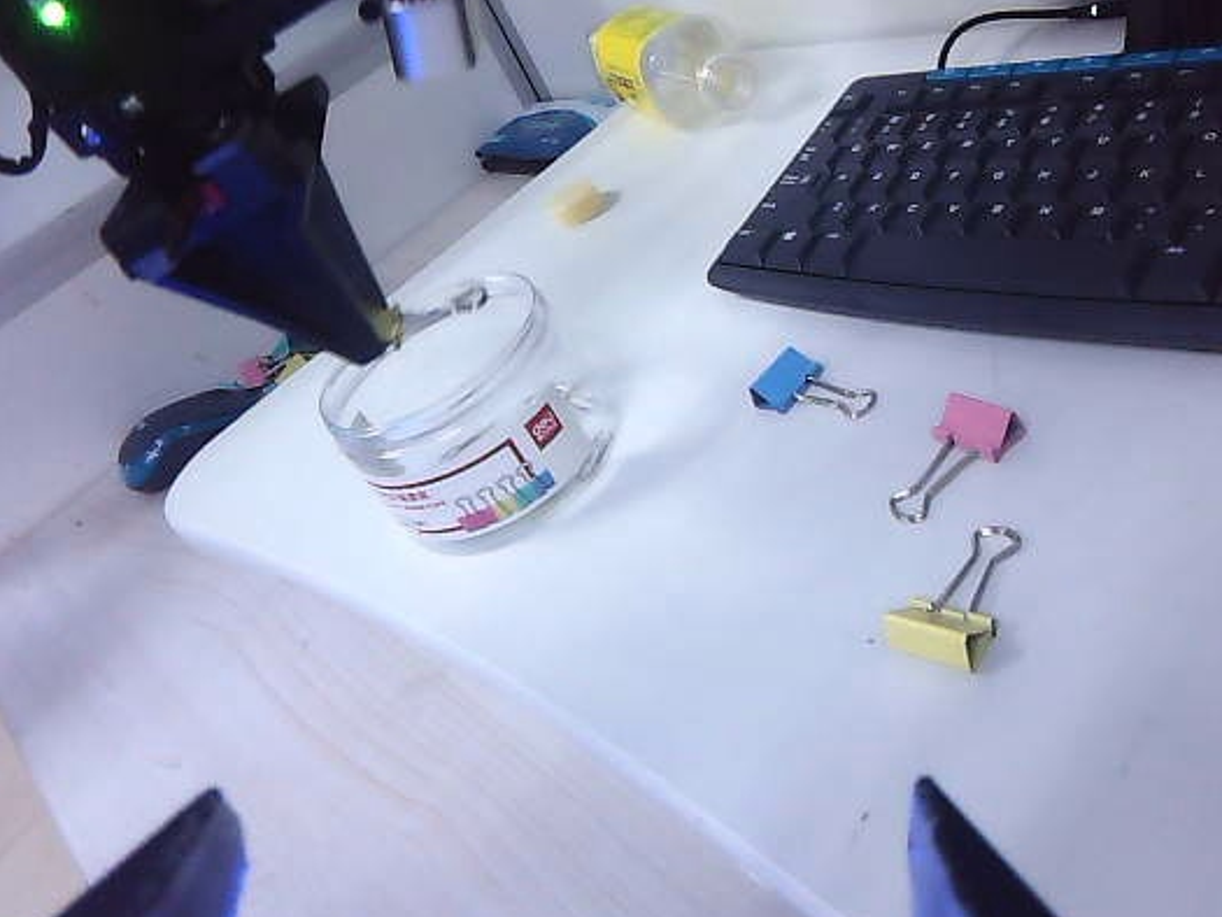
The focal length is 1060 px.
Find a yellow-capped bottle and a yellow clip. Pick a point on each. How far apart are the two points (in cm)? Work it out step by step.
Yellow-capped bottle: at (662, 61), depth ≈ 64.3 cm
Yellow clip: at (932, 631), depth ≈ 28.3 cm
Gap across the image ≈ 27.3 cm
Depth gap = 64.3 − 28.3 = 36.0 cm
Distance = √(gap across the image² + depth gap²) = √(27.3² + 36.0²) = 45.2 cm
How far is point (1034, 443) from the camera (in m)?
0.334
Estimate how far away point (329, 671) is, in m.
0.495
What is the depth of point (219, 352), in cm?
81.8
